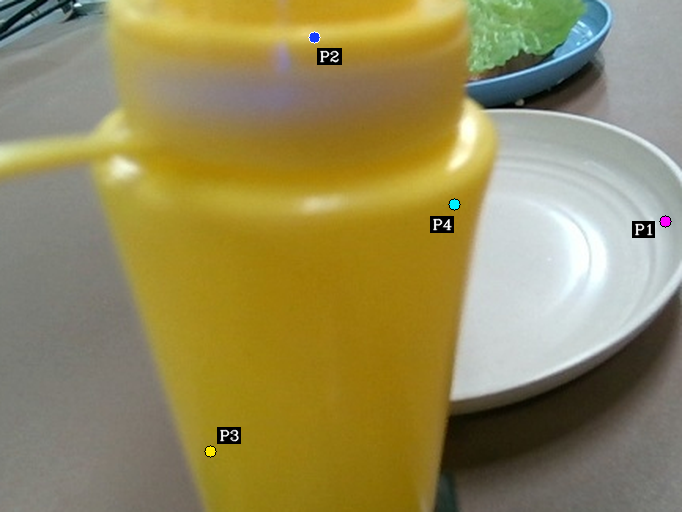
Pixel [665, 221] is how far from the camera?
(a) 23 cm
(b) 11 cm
(a)
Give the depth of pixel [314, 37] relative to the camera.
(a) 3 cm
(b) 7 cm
(b)
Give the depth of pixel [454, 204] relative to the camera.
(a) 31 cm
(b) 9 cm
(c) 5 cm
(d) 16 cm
(b)
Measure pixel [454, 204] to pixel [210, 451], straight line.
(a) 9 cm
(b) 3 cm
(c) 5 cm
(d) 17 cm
(c)
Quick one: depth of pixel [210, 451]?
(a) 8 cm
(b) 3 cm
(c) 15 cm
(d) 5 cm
(a)
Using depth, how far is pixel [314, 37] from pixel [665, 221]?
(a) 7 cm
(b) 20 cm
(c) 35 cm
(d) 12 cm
(b)
